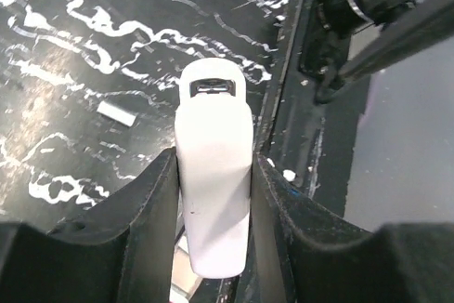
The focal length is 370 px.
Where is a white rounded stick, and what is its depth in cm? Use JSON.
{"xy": [213, 118], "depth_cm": 12.8}
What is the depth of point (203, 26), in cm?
41.6
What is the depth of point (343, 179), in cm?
45.5
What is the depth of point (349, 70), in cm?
12.5
